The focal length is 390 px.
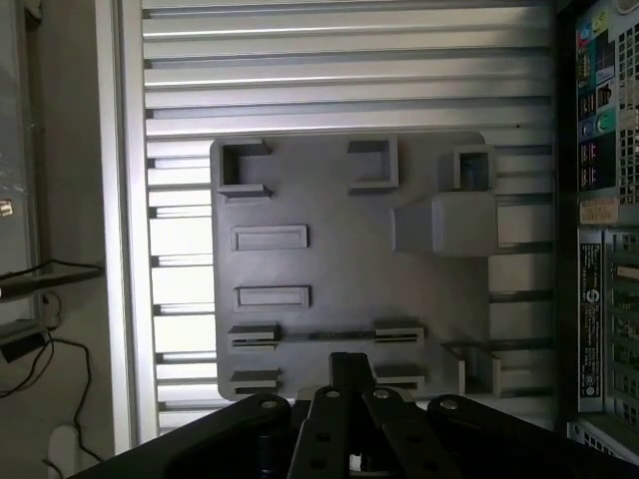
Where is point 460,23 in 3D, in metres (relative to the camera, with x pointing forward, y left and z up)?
(0.314, -0.115, 0.178)

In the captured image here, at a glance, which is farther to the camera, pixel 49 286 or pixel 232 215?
pixel 49 286

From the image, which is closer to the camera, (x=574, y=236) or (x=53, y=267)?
(x=574, y=236)

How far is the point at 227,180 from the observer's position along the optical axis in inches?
11.08

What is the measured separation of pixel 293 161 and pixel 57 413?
1.317m

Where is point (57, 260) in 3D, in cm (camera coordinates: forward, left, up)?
(115.5, 77.6, -5.0)

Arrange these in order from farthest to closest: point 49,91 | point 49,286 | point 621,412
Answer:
point 49,91, point 49,286, point 621,412

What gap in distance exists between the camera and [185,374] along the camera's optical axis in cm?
32.0

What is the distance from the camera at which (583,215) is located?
291 millimetres

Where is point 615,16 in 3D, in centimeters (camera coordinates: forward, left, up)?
(25.8, -19.6, 15.1)

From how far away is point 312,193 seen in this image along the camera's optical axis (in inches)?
12.11

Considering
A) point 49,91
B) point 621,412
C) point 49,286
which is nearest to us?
point 621,412

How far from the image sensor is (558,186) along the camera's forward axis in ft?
0.979

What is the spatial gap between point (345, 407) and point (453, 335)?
9.35 inches

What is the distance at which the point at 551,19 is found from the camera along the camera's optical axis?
1.017 ft

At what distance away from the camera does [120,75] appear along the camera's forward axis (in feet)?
1.040

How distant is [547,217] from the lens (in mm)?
317

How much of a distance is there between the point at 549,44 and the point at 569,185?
0.117 meters

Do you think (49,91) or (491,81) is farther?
(49,91)

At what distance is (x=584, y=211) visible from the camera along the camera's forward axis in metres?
0.289

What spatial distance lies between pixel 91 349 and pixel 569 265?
4.215 feet

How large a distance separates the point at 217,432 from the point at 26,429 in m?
1.512

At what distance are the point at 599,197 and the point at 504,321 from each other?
11.6cm
